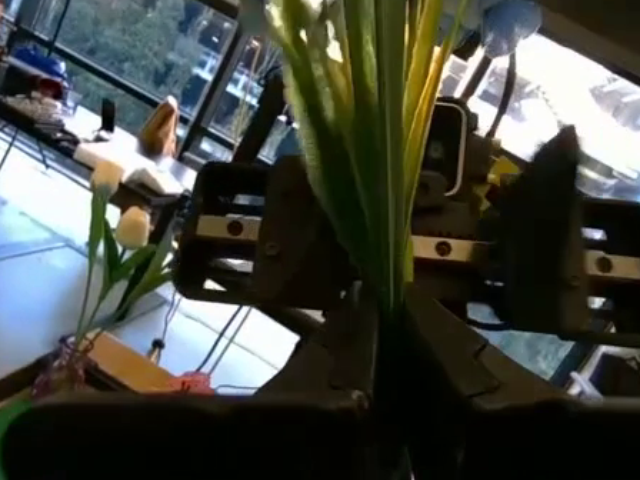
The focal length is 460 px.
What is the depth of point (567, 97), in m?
3.182
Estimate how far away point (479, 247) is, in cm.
18.6
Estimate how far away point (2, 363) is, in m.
1.644
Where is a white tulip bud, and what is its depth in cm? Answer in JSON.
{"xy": [133, 230], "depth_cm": 46.8}
